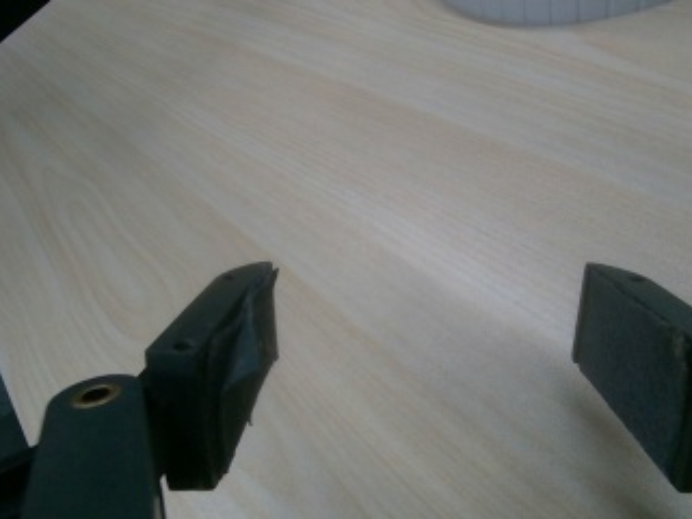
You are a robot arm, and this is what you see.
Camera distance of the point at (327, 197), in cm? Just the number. 18.4
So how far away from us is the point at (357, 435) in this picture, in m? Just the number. 0.134
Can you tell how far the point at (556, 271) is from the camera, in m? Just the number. 0.132
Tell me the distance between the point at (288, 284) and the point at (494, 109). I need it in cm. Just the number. 10.0
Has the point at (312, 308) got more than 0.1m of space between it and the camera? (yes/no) Yes
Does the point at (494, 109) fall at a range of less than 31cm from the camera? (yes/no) Yes
